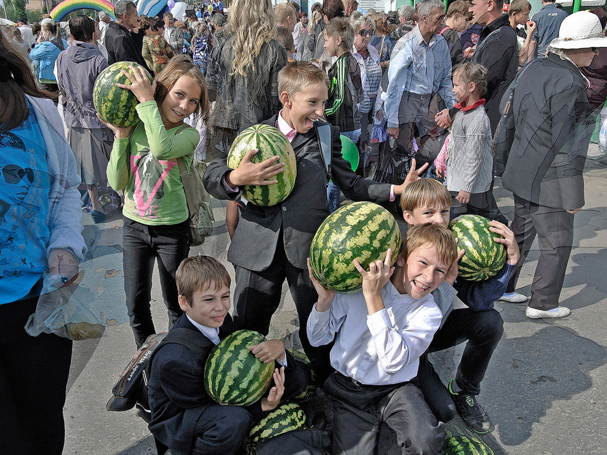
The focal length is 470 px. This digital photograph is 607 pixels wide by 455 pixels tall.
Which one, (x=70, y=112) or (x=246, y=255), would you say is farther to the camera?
(x=70, y=112)

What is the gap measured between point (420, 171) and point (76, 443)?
259 centimetres

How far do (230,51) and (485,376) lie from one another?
362 centimetres

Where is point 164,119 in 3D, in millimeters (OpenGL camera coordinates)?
(-862, 669, -2956)

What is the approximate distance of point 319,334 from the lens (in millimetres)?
2528

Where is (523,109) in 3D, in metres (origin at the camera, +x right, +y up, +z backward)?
(1.77, 0.95, -3.72)

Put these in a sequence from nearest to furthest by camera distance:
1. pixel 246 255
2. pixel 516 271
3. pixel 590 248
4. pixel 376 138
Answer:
1. pixel 246 255
2. pixel 516 271
3. pixel 590 248
4. pixel 376 138

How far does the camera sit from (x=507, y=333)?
12.4ft

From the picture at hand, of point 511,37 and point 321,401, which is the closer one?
point 321,401

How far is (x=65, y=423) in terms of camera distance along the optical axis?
2.93 m

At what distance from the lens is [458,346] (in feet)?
11.9

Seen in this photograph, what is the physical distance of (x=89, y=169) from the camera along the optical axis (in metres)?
4.67

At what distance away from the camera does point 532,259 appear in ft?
16.1

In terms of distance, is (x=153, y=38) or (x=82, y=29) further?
(x=153, y=38)

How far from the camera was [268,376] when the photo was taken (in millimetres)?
2425

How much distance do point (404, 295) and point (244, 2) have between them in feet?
10.2

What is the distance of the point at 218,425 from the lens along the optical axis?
2.28m

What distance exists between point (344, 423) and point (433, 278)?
0.89m

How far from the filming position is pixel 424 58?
18.5ft

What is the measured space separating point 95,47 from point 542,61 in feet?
14.6

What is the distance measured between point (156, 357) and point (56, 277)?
26.7 inches

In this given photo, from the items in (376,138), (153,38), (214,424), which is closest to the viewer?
(214,424)

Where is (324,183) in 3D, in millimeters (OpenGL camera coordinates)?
(125, 257, -2761)
